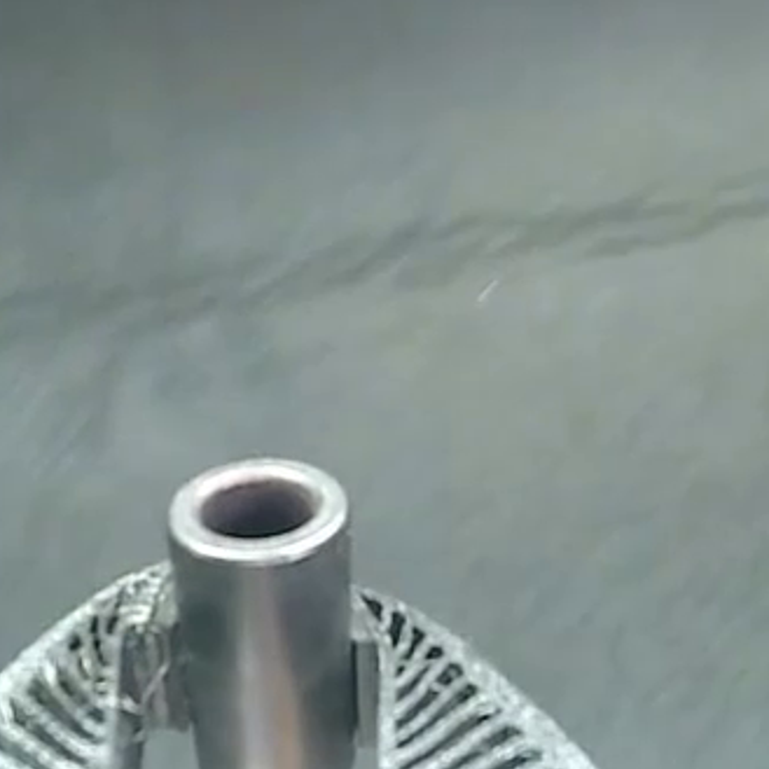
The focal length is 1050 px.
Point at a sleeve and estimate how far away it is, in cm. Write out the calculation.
Position in the image: (260, 683)
Endpoints: (177, 640), (350, 635)
Size in the image = √((350 - 177)² + (640 - 635)²) = 173 px
Actual size ≈ 1.9 cm
Depth = focal length · actual size / size in the image = 1050 · 1.9 / 173 = 11.5 cm
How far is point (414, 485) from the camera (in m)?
0.246
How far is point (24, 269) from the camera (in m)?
0.252
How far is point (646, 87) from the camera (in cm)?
32.6
